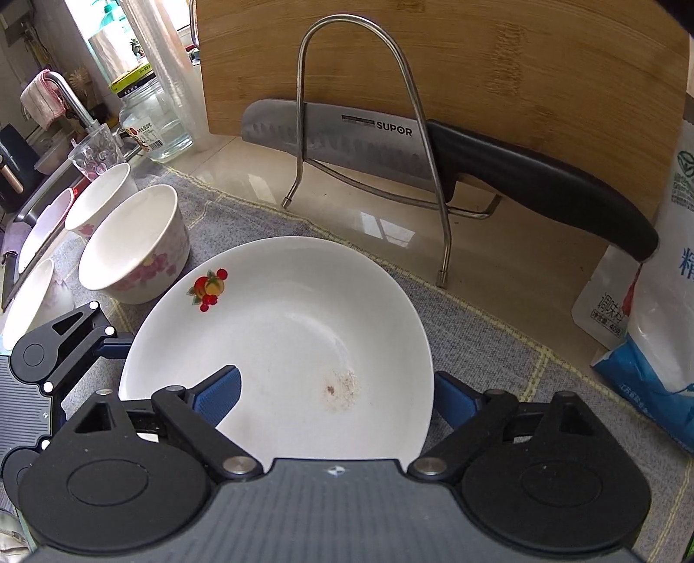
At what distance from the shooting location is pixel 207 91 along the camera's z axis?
240 millimetres

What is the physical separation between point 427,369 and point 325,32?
0.20m

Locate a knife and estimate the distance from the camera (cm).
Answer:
[438, 149], 14.6 cm

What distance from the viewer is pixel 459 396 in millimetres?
107

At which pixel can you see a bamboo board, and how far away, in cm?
[521,65], 10.4 cm

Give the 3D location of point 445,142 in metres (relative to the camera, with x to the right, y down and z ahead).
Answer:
(0.055, -0.077, 0.141)

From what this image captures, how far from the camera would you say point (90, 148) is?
328 millimetres

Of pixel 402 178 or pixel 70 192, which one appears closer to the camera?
pixel 402 178

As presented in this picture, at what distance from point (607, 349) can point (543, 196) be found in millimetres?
106

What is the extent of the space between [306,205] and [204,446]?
8.81 inches

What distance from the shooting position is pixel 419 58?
0.13 metres

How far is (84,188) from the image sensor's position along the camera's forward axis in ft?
1.67

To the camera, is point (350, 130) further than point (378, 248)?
No

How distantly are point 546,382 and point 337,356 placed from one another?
119 millimetres

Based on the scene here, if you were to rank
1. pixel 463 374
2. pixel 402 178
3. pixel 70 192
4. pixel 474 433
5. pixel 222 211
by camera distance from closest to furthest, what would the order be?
pixel 474 433, pixel 463 374, pixel 402 178, pixel 222 211, pixel 70 192

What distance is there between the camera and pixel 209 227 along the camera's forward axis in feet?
0.90

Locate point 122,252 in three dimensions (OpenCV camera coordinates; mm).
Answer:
(-201, -42, 256)

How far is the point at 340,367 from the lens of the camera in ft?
0.57

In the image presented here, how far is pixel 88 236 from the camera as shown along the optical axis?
286 millimetres

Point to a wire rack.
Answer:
(360, 108)
